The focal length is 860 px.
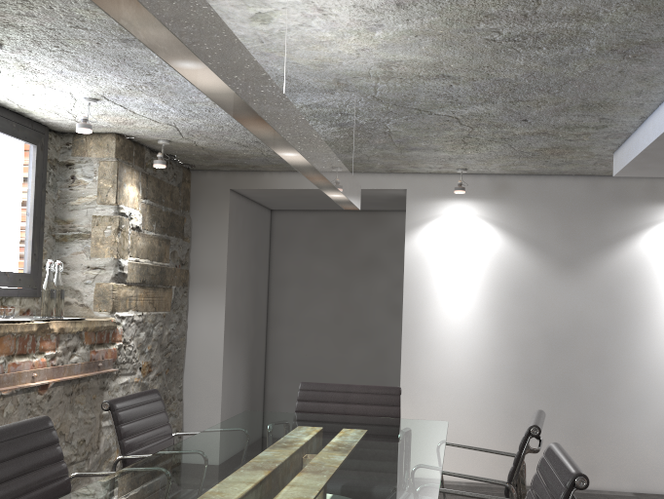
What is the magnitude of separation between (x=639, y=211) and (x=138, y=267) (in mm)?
3359

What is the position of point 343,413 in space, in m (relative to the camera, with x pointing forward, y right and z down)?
(3.90, 0.05, 0.74)

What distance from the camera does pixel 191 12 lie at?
148cm

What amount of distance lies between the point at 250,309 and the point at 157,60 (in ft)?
12.3

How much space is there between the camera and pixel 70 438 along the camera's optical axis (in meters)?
4.46

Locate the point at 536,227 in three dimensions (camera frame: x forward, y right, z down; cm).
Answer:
(598, 142, -15)

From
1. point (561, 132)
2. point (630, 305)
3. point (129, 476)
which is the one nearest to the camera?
point (129, 476)

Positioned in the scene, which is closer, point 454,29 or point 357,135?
point 454,29

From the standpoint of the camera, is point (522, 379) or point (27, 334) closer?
point (27, 334)

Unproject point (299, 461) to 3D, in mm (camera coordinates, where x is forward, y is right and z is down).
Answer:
(2682, -102, 661)

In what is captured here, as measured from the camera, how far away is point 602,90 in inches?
145

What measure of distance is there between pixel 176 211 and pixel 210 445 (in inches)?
131

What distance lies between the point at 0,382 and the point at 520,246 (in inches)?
142

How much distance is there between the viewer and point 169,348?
5.91m

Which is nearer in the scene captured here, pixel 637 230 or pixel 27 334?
pixel 27 334

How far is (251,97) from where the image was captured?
74.8 inches

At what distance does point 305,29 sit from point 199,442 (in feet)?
4.84

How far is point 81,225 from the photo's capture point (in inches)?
199

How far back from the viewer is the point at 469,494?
2.48 meters

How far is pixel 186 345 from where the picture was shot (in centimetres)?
631

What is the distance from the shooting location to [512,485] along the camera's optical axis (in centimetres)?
277

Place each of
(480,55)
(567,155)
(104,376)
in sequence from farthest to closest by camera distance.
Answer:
(567,155), (104,376), (480,55)

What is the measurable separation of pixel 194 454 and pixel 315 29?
149 centimetres
